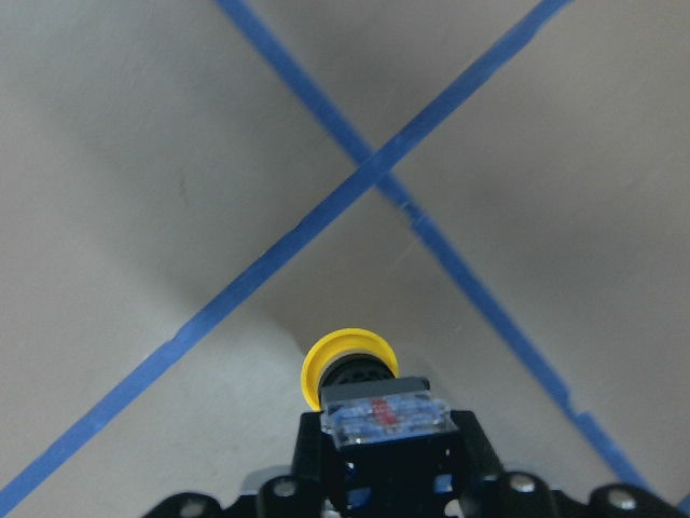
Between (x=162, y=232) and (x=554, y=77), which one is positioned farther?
(x=554, y=77)

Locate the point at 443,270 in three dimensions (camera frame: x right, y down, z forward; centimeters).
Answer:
(4.9, 0.5, 25.9)

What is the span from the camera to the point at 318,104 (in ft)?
0.81

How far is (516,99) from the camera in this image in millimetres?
261

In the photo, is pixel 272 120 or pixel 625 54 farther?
pixel 625 54

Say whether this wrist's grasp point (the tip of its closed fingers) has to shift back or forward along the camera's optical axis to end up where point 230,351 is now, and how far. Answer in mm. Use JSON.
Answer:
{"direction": "forward", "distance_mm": 85}

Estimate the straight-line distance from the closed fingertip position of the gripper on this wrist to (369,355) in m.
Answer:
0.04

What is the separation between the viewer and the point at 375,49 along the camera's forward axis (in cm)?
25.1

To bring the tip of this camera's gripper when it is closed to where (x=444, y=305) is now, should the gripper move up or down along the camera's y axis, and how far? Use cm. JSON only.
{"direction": "up", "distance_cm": 3.4}

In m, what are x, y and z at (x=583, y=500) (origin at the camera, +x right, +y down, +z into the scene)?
(0.129, 0.131, 0.273)

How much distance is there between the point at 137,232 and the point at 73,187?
0.04 metres

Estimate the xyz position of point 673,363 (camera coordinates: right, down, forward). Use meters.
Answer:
(0.182, 0.057, 0.280)

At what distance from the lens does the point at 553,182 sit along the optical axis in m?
0.27

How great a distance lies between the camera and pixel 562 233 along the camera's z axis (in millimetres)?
267

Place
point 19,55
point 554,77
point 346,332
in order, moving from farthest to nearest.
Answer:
point 554,77, point 19,55, point 346,332

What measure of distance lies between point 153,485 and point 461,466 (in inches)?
6.87

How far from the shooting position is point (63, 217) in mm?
233

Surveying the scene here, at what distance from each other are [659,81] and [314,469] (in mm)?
276

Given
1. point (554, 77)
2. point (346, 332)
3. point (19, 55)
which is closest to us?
point (346, 332)

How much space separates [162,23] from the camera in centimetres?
23.8

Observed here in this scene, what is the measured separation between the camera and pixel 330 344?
7.70 inches

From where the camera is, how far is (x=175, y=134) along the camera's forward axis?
0.24 meters

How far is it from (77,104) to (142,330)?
0.11 metres

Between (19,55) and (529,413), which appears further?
(529,413)

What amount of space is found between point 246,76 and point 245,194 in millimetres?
58

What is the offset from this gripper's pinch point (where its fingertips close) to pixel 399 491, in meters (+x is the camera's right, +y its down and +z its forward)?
(0.000, 0.000, -0.035)

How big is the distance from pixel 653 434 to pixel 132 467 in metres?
0.28
